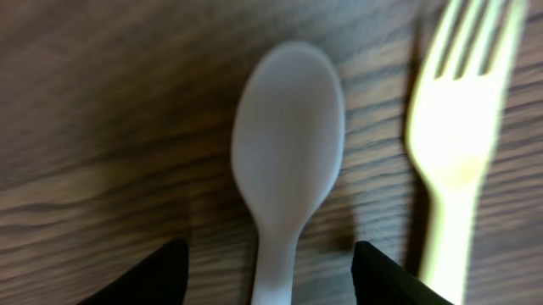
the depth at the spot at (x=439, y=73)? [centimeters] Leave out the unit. 7.7
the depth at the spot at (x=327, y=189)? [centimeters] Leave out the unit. 8.9
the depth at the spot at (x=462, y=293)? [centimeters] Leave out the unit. 10.4
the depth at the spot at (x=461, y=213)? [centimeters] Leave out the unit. 8.6
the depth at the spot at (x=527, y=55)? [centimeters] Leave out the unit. 7.9
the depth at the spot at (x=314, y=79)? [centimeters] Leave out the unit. 8.0
